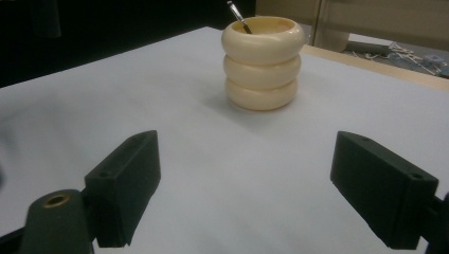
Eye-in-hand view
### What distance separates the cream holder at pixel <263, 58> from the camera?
The cream holder at pixel <263, 58> lies at roughly 26cm from the camera.

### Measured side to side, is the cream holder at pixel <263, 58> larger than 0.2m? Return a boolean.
False

